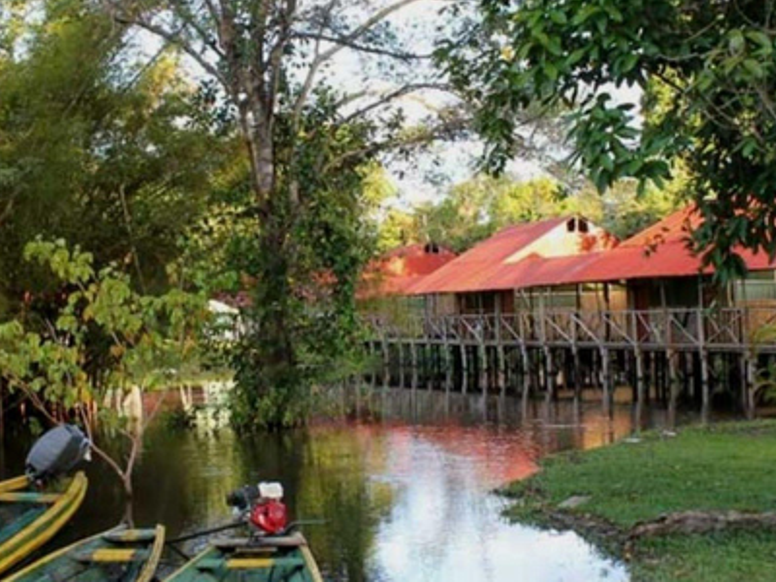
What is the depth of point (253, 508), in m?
5.34
